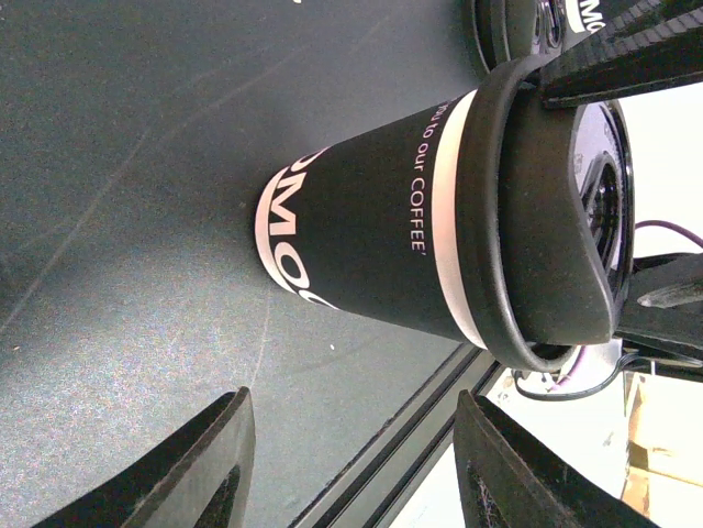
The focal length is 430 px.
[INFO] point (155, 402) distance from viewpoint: 0.15 m
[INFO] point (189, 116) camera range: 0.16 m
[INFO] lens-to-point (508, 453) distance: 0.07 m
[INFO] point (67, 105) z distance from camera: 0.13 m
